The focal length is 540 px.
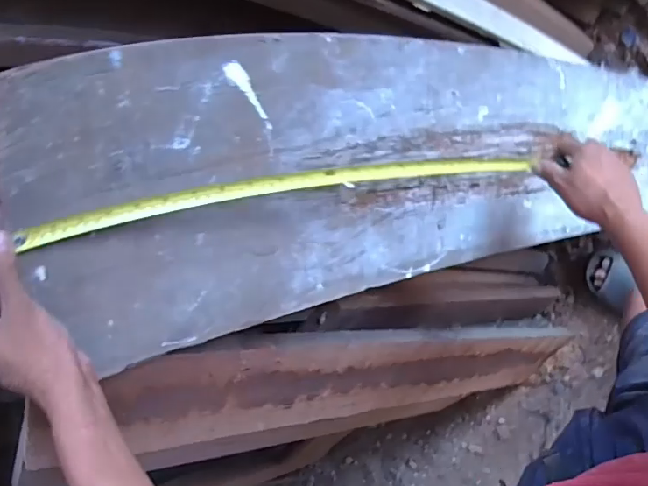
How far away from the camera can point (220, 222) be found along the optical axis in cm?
50.1

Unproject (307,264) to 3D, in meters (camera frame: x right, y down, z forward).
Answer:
(-0.017, 0.021, 0.561)

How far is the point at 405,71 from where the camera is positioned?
0.56 m

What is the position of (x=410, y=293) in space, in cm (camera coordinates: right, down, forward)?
(13.5, 7.9, 83.1)

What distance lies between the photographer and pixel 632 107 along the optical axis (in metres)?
0.79

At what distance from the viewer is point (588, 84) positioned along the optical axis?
0.72 meters

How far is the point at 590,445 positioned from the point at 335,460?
1.44m

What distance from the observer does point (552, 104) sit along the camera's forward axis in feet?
2.27

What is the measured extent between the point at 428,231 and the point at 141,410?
0.40m

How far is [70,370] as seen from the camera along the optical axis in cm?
36.6

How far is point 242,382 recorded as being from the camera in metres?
0.66

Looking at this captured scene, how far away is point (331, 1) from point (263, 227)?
307 mm

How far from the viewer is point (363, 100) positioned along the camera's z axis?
54.2 cm

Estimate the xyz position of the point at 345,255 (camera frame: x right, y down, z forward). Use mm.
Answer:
(23, 13, 583)

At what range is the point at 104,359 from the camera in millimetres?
464
